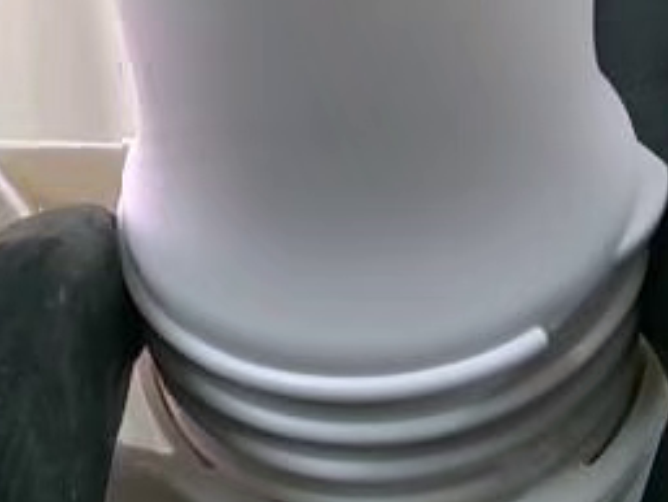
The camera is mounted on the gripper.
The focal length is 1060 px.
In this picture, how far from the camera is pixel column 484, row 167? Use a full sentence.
Pixel column 484, row 167 has a depth from the camera of 0.074 meters.

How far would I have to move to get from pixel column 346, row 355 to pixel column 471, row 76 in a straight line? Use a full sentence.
As the crow flies, pixel column 346, row 355 to pixel column 471, row 76 is 0.023 meters.

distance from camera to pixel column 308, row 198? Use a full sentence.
Pixel column 308, row 198 sits 0.075 meters from the camera.

